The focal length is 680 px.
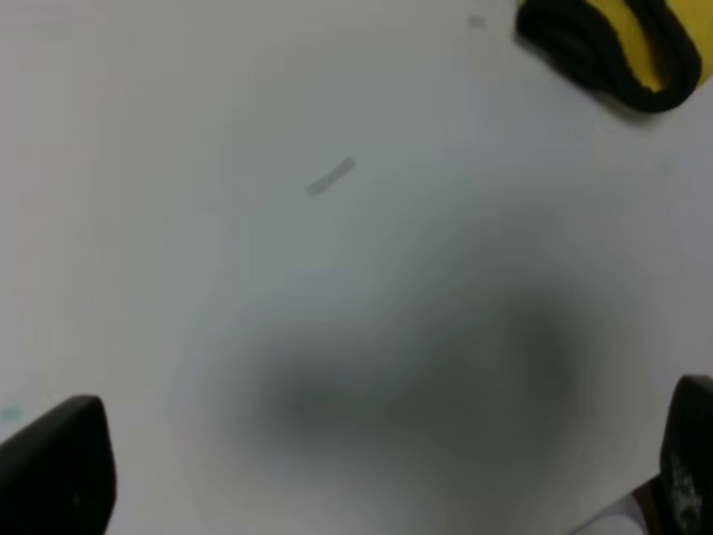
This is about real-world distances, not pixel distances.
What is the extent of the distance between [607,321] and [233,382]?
0.187 meters

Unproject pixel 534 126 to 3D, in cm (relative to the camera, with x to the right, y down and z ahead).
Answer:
(8.5, -6.5, 32.2)

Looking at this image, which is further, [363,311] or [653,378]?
[653,378]

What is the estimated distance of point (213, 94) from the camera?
271 millimetres

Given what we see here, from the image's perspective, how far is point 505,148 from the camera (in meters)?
0.317

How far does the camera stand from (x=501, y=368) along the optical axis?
31.7 cm

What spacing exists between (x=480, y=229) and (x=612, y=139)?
8.6 centimetres

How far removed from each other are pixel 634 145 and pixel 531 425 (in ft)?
0.486

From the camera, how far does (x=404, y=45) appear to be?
11.76 inches

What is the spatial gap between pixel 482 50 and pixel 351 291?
0.415 feet

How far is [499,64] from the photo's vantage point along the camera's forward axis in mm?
315

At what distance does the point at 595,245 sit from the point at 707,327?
0.273ft

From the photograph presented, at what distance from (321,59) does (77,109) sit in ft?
0.323

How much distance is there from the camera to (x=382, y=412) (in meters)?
0.296

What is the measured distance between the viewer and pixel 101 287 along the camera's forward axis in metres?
0.256

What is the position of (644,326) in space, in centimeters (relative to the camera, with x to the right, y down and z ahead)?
(14.6, 3.1, 34.6)

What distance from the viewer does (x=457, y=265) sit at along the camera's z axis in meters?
0.309

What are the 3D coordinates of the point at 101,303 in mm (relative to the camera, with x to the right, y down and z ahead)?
(-95, 15, 256)

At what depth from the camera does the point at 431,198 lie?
0.304 metres

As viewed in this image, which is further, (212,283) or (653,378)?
(653,378)

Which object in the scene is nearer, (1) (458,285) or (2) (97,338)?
(2) (97,338)
